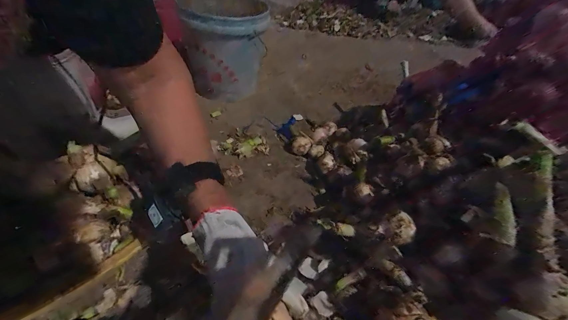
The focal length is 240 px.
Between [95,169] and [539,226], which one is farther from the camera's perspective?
[95,169]

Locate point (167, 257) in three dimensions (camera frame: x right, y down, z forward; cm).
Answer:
(-19.0, 15.9, 40.1)

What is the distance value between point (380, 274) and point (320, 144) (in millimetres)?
368

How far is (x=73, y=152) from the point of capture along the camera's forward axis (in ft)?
1.168

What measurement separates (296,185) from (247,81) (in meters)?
0.392

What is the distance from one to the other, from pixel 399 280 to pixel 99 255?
382 mm

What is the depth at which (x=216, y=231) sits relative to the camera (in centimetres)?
22.3

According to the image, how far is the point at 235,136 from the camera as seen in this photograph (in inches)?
26.61

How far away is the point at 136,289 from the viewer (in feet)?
1.225

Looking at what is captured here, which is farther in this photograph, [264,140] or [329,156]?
[264,140]

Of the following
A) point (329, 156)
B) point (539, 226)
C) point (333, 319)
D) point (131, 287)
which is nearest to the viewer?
point (539, 226)

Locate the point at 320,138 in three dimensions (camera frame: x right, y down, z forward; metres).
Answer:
(0.100, -0.057, 0.662)

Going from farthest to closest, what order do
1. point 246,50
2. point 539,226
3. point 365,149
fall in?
1. point 246,50
2. point 365,149
3. point 539,226

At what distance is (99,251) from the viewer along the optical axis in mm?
302

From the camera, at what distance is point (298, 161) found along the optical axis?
25.18 inches

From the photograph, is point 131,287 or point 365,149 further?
point 365,149

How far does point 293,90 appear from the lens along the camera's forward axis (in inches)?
37.88

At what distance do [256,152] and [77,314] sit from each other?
1.433 ft

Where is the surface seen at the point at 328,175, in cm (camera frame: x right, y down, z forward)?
(10.5, 3.7, 58.1)

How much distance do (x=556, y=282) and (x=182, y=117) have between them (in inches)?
15.59

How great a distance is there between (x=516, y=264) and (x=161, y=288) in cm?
45.5

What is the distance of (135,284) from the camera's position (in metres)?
0.376

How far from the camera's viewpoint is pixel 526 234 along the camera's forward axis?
232 millimetres
